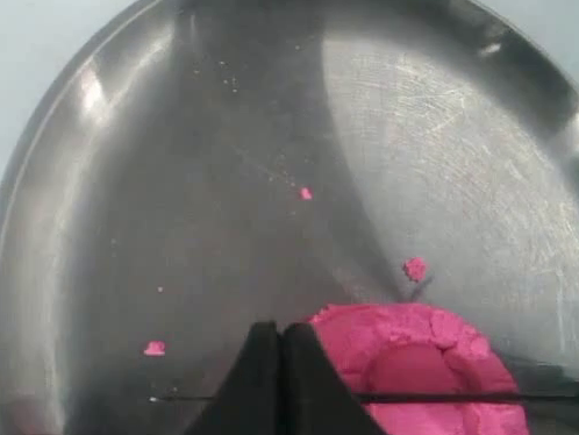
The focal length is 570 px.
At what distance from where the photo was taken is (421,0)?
0.231 meters

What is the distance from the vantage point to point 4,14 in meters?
0.172

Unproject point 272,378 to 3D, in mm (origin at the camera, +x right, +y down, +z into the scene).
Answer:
(-3, 26, 92)

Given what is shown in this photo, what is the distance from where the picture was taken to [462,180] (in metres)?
0.225

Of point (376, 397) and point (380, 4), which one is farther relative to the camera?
point (380, 4)

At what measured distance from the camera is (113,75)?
175 millimetres

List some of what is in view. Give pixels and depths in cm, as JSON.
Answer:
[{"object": "dough", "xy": [428, 366], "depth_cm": 15.8}, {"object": "thin blade", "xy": [556, 397], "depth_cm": 21.4}]

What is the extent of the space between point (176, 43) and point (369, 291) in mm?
105

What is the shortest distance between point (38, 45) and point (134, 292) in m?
0.080

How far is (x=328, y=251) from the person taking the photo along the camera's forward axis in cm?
19.3

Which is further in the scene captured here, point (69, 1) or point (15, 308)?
point (69, 1)

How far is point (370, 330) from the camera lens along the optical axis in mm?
157

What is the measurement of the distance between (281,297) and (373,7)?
0.121 m

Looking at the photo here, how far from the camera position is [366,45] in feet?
0.737

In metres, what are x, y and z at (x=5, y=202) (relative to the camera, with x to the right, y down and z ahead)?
(-0.077, -0.004, 0.153)

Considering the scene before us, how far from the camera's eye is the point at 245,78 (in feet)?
0.656

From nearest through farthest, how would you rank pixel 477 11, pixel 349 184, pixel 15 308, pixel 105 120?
pixel 15 308, pixel 105 120, pixel 349 184, pixel 477 11

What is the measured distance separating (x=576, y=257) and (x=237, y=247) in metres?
0.145
